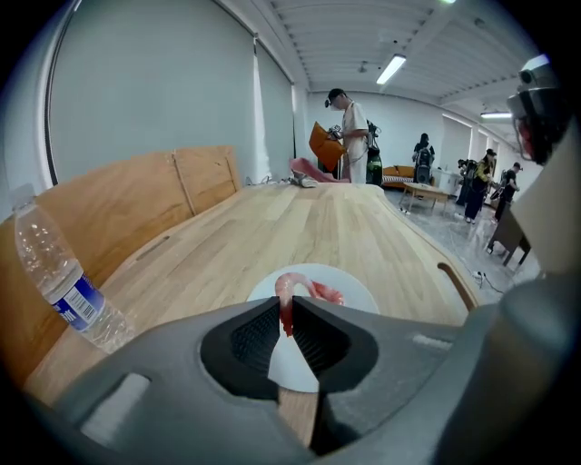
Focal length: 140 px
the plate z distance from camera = 6.2 in
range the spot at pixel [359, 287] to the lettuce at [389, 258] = not in this picture
